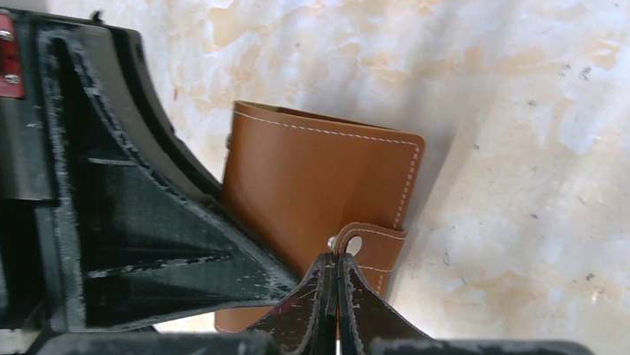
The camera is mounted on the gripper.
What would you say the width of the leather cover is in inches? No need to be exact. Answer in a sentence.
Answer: In reality, the leather cover is 3 inches wide.
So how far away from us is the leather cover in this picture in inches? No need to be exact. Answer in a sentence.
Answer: The leather cover is at a depth of 6 inches.
